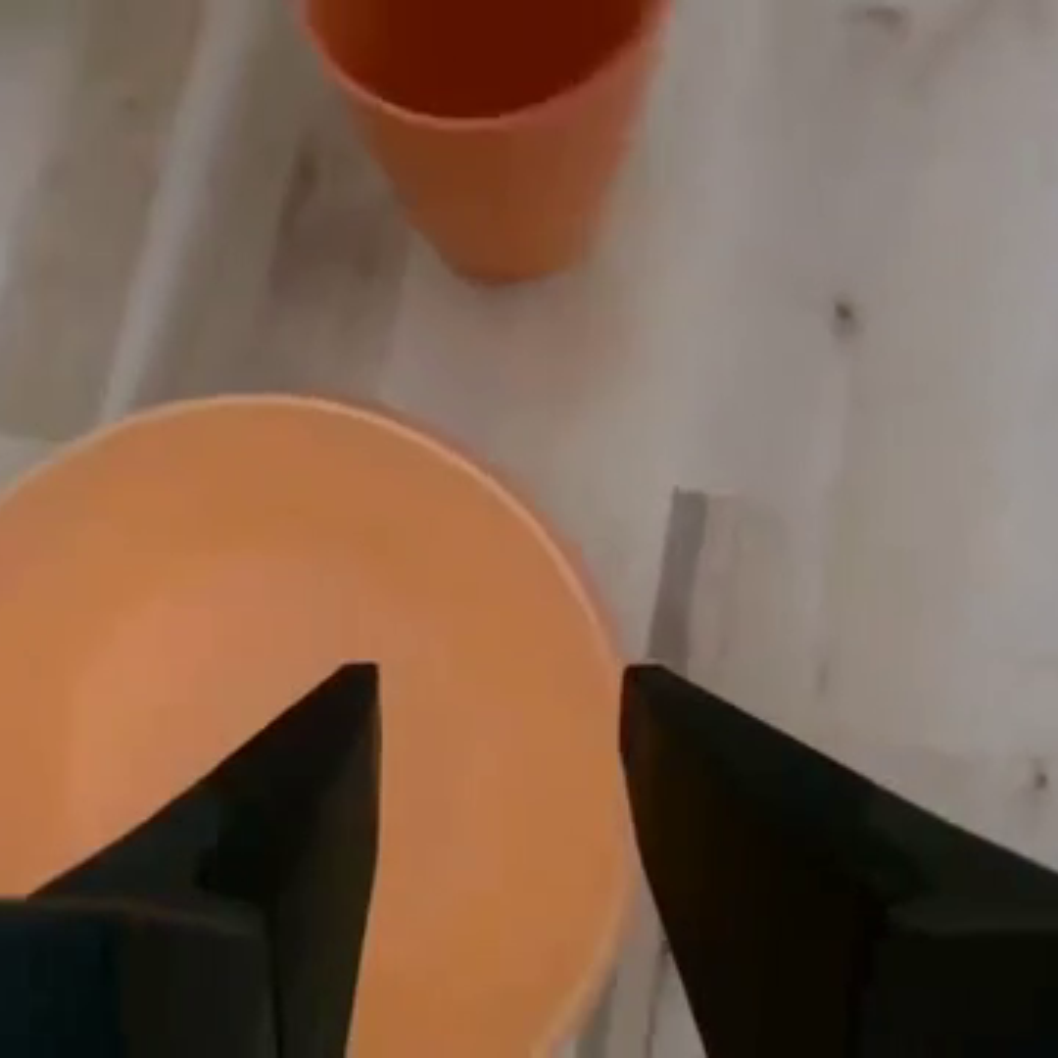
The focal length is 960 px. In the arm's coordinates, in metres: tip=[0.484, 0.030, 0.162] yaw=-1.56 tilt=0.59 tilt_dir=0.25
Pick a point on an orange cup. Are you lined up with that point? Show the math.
Orange cup: pixel (495, 86)
Where the gripper would land: (539, 723)
Gap right in the image ≈ -0.008 m
Gap up in the image ≈ 0.186 m
Image right, in the arm's axes = (cos(yaw), sin(yaw)) = (cos(-1.56), sin(-1.56)) = (0.011, -1.000)
Image up, in the arm's axes = (-sin(yaw), cos(yaw)) = (1.000, 0.011)
Move = gap right × image right + gap up × image up = -0.008 × (0.011, -1.000) + 0.186 × (1.000, 0.011) = (0.186, 0.010) m
Target = tip + move = (0.484, 0.030) + (0.186, 0.010) = (0.670, 0.040) m
Length of the move = √(0.186² + 0.010²) = 0.186 m
Lined up (within 0.02 m)? 0.186 ≥ 0.02, so no
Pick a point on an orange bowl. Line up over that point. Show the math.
Orange bowl: pixel (260, 539)
Where the gripper would land: (539, 723)
Gap right in the image ≈ -0.077 m
Gap up in the image ≈ 0.051 m
Image right, in the arm's axes = (cos(yaw), sin(yaw)) = (cos(-1.56), sin(-1.56)) = (0.011, -1.000)
Image up, in the arm's axes = (-sin(yaw), cos(yaw)) = (1.000, 0.011)
Move = gap right × image right + gap up × image up = -0.077 × (0.011, -1.000) + 0.051 × (1.000, 0.011) = (0.050, 0.078) m
Target = tip + move = (0.484, 0.030) + (0.050, 0.078) = (0.534, 0.108) m
Length of the move = √(0.050² + 0.078²) = 0.093 m
Lined up to begin with (within 0.02 m)? 0.093 ≥ 0.02, so no
